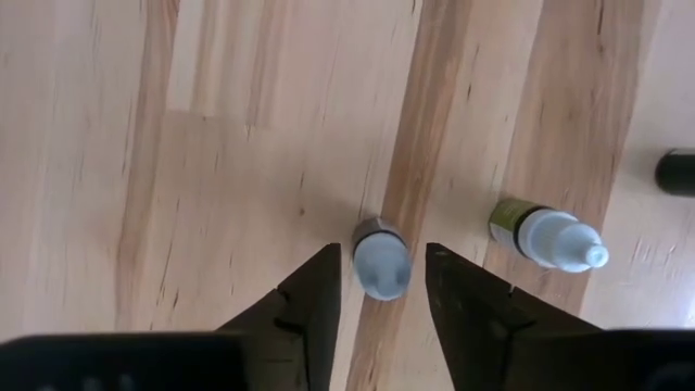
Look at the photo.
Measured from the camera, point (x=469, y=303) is 73 mm away.
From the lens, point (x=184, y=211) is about 136 mm away.
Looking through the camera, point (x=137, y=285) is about 139 mm away.
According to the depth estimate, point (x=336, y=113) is 133 mm from the camera.
